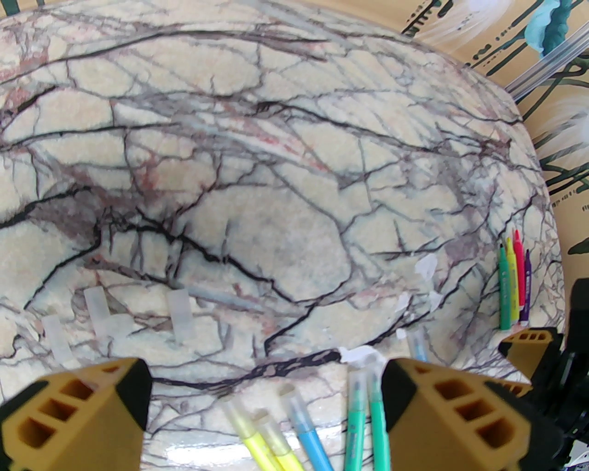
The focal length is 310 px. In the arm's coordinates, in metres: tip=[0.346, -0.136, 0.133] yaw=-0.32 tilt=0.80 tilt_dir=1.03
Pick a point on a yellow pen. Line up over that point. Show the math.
Yellow pen: at (233, 409)
Going straight down, the gripper lands at: (211, 341)
Offset right in the image ≈ 0.014 m
Offset up in the image ≈ -0.053 m
Image right, in the arm's axes = (cos(yaw), sin(yaw)) = (cos(-0.32), sin(-0.32)) = (0.949, -0.315)
Image up, in the arm's axes = (-sin(yaw), cos(yaw)) = (0.315, 0.949)
Move = offset right · image right + offset up · image up = 0.014 · (0.949, -0.315) + (-0.053) · (0.315, 0.949) = (-0.003, -0.055) m
Goal = tip + move = (0.346, -0.136) + (-0.003, -0.055) = (0.343, -0.191) m
Length of the move = √((-0.003)² + (-0.055)²) = 0.055 m
Lined up to begin with (within 0.02 m)? 0.055 ≥ 0.02, so no
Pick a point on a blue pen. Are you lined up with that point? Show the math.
Blue pen: at (293, 403)
Going straight down, the gripper lands at: (211, 341)
Offset right in the image ≈ 0.059 m
Offset up in the image ≈ -0.051 m
Image right, in the arm's axes = (cos(yaw), sin(yaw)) = (cos(-0.32), sin(-0.32)) = (0.949, -0.315)
Image up, in the arm's axes = (-sin(yaw), cos(yaw)) = (0.315, 0.949)
Move = offset right · image right + offset up · image up = 0.059 · (0.949, -0.315) + (-0.051) · (0.315, 0.949) = (0.040, -0.067) m
Goal = tip + move = (0.346, -0.136) + (0.040, -0.067) = (0.386, -0.203) m
Length of the move = √(0.040² + (-0.067)²) = 0.078 m
Lined up (within 0.02 m)? 0.078 ≥ 0.02, so no
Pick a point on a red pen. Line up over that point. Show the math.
Red pen: at (518, 247)
Going straight down, the gripper lands at: (211, 341)
Offset right in the image ≈ 0.424 m
Offset up in the image ≈ 0.081 m
Image right, in the arm's axes = (cos(yaw), sin(yaw)) = (cos(-0.32), sin(-0.32)) = (0.949, -0.315)
Image up, in the arm's axes = (-sin(yaw), cos(yaw)) = (0.315, 0.949)
Move = offset right · image right + offset up · image up = 0.424 · (0.949, -0.315) + 0.081 · (0.315, 0.949) = (0.428, -0.057) m
Goal = tip + move = (0.346, -0.136) + (0.428, -0.057) = (0.774, -0.193) m
Length of the move = √(0.428² + (-0.057)²) = 0.432 m
Lined up to begin with (within 0.02 m)? 0.432 ≥ 0.02, so no
